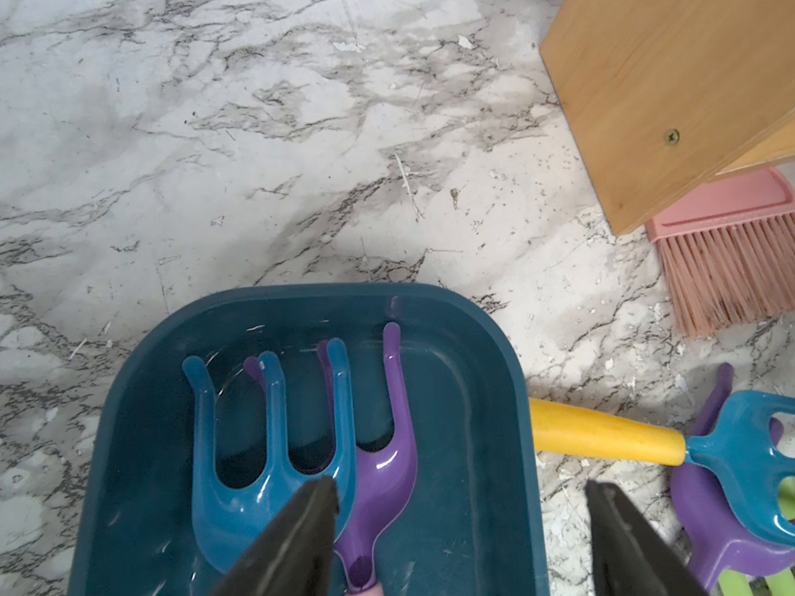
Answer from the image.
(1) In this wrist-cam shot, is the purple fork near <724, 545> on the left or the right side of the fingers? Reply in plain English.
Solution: Horizontally, the purple fork near <724, 545> is offset from the gripper to the right.
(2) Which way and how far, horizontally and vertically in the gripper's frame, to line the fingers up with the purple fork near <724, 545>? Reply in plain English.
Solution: The alignment correction needed for the purple fork near <724, 545> in gripper coordinates is 13.9 centimetres right and 13.9 centimetres down.
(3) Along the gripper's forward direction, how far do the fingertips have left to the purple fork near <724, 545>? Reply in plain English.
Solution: Depth-wise, along the approach, the purple fork near <724, 545> lies in front of the fingers by 7.5 centimetres.
